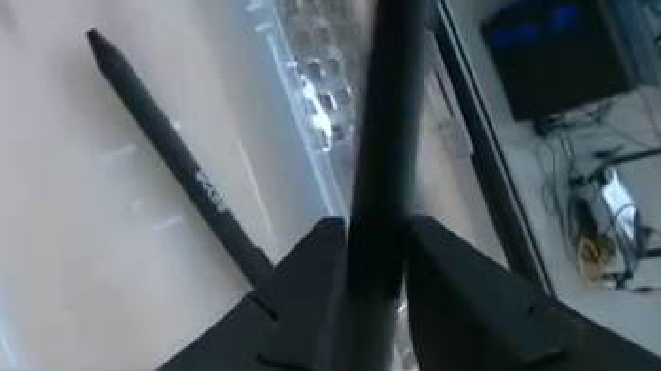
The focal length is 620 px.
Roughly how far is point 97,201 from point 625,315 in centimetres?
362.3

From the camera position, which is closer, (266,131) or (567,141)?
(266,131)

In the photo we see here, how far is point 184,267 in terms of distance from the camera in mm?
231

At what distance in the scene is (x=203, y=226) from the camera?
242 millimetres

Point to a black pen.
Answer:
(394, 35)

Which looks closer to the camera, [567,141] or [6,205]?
[6,205]

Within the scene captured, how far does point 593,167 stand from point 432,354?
3.475m

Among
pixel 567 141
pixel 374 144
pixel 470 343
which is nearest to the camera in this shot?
pixel 470 343

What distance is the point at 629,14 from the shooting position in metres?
2.501

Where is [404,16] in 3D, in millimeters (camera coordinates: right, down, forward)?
(12, -27, 96)

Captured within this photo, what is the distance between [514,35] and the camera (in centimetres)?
264.6

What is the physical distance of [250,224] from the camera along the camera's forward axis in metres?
0.256

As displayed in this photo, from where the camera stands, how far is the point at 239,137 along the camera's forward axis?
262mm

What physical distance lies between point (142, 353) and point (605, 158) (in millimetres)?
3469

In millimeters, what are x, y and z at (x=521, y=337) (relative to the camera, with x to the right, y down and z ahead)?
(20, 16, 65)

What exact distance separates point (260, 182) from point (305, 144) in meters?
0.028

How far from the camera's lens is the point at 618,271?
334.8 cm

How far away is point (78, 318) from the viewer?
198 mm
